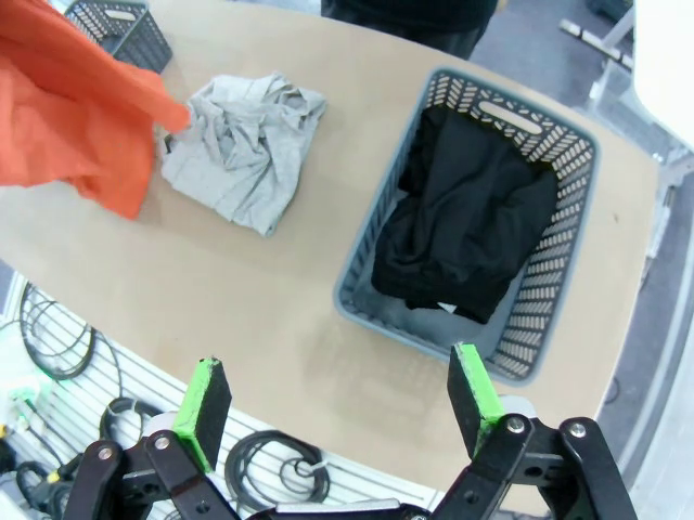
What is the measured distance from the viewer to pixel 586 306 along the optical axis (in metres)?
0.482

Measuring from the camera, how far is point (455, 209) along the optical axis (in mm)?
385

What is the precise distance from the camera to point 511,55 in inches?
57.56

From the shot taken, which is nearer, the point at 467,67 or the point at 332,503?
the point at 467,67

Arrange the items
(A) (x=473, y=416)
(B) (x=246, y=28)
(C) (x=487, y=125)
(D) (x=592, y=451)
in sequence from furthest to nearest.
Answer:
(B) (x=246, y=28), (C) (x=487, y=125), (A) (x=473, y=416), (D) (x=592, y=451)

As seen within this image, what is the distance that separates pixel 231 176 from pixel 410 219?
0.780ft

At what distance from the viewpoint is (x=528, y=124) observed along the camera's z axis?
0.435m

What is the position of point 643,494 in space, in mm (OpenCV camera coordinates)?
(1166, 877, 1049)

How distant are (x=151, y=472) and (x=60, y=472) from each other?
32.88 inches

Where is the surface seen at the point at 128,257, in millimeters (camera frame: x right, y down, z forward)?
(-324, -22, 524)

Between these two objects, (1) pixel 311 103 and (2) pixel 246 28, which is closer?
(1) pixel 311 103

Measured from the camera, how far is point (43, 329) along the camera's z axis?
66.8 centimetres

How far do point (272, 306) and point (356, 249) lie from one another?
0.581ft

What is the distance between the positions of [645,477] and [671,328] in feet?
2.084

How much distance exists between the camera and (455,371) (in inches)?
4.68

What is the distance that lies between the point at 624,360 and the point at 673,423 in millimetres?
367

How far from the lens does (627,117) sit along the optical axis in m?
1.340

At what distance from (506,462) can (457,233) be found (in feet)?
1.060

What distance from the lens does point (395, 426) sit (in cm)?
48.1

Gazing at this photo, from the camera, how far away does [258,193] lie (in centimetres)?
49.8

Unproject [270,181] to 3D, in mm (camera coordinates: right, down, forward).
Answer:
(-100, -118, 501)

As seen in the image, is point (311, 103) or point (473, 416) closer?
point (473, 416)

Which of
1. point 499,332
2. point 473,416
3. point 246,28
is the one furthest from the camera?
point 246,28
